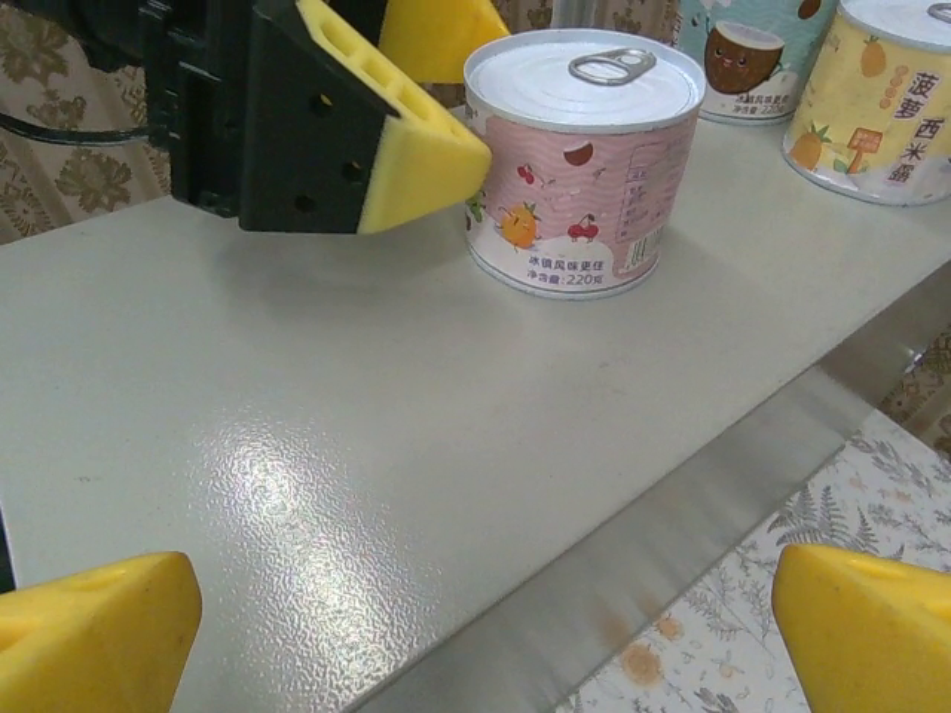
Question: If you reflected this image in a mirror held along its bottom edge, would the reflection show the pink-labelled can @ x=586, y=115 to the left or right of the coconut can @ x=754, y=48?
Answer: left

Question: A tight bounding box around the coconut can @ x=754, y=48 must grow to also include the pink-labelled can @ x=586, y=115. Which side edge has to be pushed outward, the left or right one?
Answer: left

